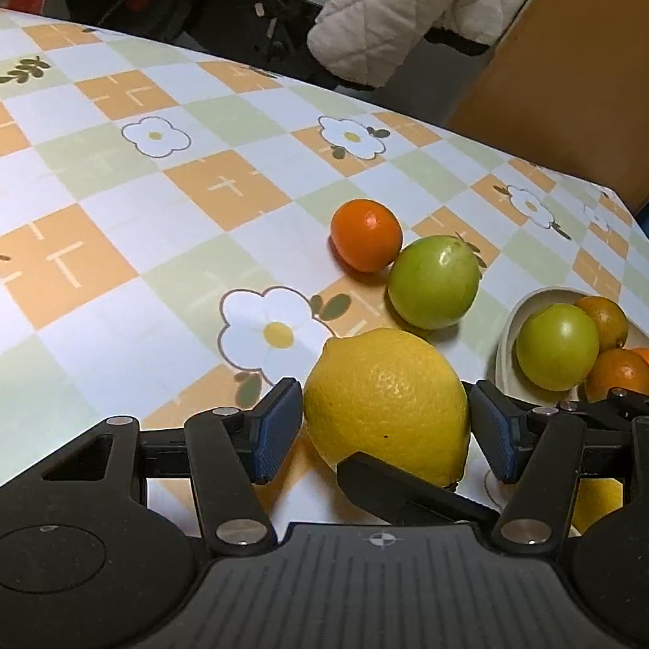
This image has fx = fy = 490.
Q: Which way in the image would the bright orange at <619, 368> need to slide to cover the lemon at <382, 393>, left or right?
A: Left
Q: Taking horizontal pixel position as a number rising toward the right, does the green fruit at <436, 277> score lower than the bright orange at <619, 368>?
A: Yes
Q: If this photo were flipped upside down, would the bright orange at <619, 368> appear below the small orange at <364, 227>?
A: No
